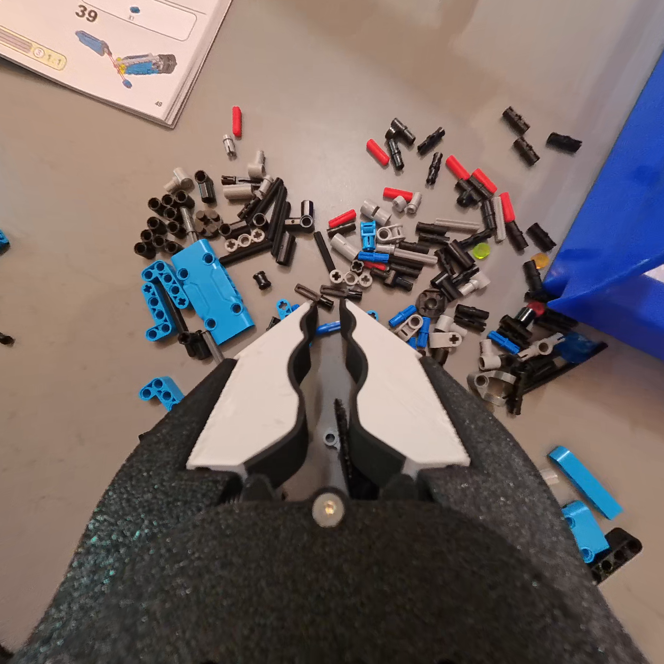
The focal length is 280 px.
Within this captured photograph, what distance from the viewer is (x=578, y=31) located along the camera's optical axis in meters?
0.155

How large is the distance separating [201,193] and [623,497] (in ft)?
0.898

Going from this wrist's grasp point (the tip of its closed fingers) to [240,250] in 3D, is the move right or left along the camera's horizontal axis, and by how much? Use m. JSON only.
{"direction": "left", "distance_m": 0.050}

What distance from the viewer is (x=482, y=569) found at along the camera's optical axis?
44mm

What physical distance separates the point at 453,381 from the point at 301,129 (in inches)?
6.42

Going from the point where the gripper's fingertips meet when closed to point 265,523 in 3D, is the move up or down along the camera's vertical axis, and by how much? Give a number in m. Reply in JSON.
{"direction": "down", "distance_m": 0.049}

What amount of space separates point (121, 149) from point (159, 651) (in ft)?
0.739

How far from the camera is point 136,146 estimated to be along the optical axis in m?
0.167

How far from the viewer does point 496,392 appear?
0.147 meters

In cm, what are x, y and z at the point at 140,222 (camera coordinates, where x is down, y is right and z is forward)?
(-6.4, -11.3, 16.4)

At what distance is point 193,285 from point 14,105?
6.60 inches

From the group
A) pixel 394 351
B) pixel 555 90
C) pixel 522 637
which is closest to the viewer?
pixel 522 637

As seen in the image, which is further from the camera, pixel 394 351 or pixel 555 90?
pixel 555 90

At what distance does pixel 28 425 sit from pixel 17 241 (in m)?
0.109

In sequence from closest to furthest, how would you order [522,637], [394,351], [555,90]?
[522,637] → [394,351] → [555,90]

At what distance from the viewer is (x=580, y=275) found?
115 mm

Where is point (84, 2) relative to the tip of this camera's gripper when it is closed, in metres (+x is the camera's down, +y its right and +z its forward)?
(-0.184, -0.149, 0.016)

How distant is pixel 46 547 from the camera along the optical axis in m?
0.156

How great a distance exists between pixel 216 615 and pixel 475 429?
0.063 metres

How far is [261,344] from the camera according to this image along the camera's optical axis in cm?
10.1

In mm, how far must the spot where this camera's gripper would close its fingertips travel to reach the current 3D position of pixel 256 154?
95

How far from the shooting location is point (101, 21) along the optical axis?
16.8 cm

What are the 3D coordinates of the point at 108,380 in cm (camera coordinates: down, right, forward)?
(2.8, -12.9, 16.0)

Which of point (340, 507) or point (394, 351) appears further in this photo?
point (394, 351)

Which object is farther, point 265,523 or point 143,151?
point 143,151

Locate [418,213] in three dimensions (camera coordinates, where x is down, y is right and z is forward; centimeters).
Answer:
(-6.6, 4.8, 15.5)

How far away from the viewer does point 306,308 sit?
0.124 meters
